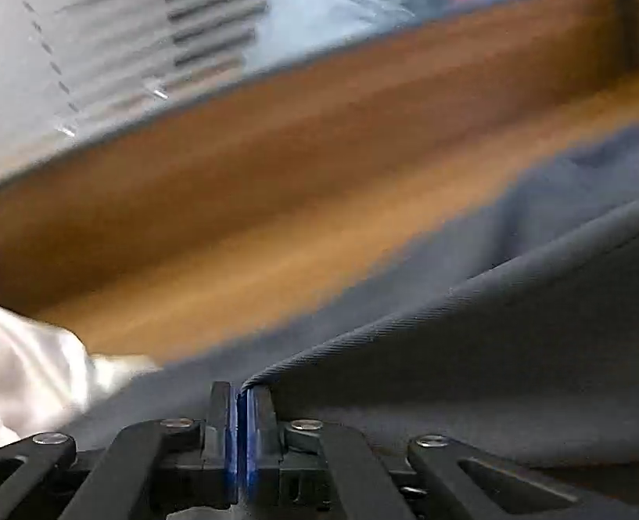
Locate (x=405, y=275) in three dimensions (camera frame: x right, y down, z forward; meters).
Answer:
(0.063, 0.011, 0.427)

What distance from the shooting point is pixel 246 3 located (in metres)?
0.497

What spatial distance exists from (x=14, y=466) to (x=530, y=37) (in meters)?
0.652

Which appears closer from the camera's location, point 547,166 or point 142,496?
point 142,496

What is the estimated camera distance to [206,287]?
1.655ft

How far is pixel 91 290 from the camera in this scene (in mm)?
558

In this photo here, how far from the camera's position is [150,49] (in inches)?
19.13

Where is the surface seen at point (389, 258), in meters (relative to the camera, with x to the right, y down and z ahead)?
(0.056, -0.002, 0.465)

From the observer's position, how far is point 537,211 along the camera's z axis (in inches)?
17.26

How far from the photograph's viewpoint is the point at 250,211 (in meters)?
0.580

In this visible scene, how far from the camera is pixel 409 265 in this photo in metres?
0.435

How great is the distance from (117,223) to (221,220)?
0.102 m

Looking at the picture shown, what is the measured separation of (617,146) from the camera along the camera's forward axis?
0.482 metres

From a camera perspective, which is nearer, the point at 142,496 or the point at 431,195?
the point at 142,496

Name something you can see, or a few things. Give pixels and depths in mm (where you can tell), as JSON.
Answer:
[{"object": "wooden desk", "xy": [254, 269], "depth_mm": 508}, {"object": "dark grey garment", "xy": [567, 324]}]

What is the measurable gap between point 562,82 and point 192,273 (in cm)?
47.7

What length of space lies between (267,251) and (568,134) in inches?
13.13
